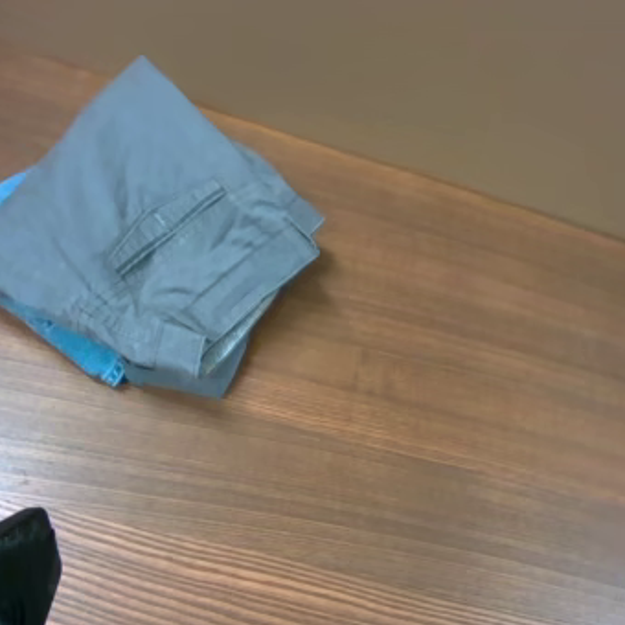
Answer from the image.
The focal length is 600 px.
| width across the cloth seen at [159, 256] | 23 centimetres |
